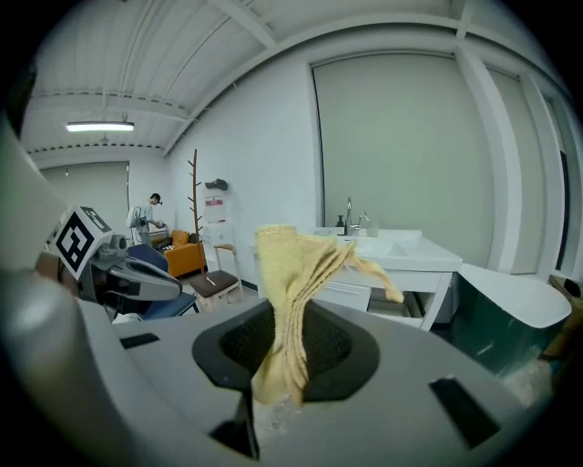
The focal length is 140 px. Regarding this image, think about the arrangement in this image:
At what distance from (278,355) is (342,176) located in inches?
48.06

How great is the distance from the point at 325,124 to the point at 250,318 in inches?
57.61

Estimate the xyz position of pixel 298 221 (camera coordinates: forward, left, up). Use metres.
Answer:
(1.178, -0.055, 0.092)

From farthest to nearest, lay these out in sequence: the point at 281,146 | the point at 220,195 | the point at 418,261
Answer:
the point at 220,195 → the point at 281,146 → the point at 418,261

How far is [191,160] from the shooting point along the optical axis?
76.81 inches

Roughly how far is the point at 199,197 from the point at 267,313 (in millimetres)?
2034

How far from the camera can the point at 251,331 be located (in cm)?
7.0

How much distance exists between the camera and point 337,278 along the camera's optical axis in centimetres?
59.3

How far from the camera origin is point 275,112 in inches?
43.11

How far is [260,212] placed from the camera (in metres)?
1.357

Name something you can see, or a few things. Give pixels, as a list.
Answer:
- cabinet (383, 293)

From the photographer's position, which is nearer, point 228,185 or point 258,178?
point 258,178

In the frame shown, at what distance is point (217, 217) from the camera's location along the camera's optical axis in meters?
1.506

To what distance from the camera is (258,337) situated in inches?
2.98

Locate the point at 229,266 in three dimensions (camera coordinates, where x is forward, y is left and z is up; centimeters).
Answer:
(126.4, 61.8, -34.3)

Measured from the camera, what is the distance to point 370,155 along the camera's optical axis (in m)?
0.940

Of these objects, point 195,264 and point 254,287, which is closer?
point 254,287

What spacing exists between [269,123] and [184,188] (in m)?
2.137
